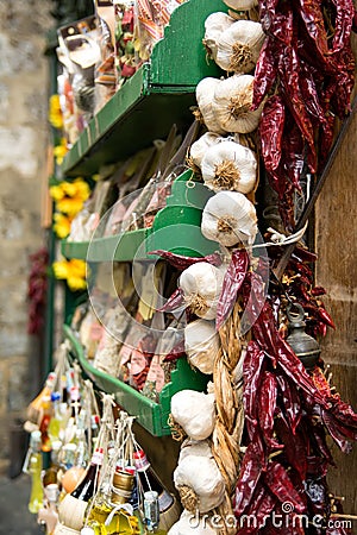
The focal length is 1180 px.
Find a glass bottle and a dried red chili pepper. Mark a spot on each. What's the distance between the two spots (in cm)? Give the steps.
Glass bottle: pixel (36, 472), depth ≈ 199.6 cm
Dried red chili pepper: pixel (296, 100), depth ≈ 129.9 cm
Offset across the image ≈ 65.0 cm
Depth offset = 199.6 - 129.9 = 69.7 cm
Straight-line distance = sqrt(offset across the image^2 + depth offset^2) = sqrt(65.0^2 + 69.7^2) = 95.3 cm
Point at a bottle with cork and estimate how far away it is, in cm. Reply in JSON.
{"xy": [155, 497], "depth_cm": 143.7}
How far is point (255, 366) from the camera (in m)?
1.308
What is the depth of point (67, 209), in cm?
244.4
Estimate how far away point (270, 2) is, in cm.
128.5
